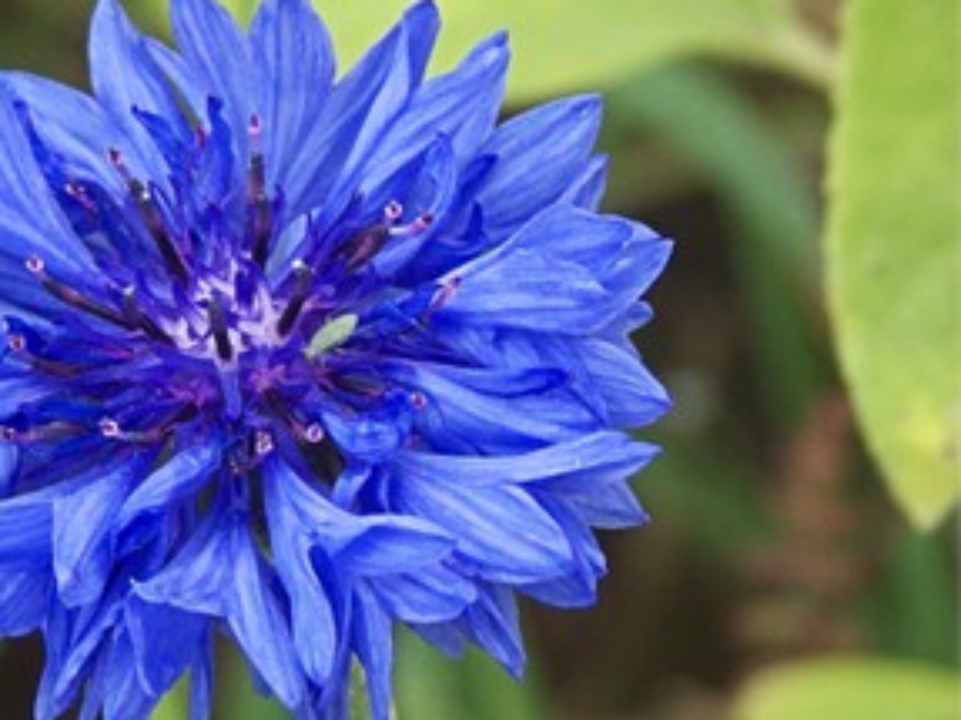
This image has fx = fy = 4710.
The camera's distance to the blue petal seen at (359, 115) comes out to 23 centimeters.
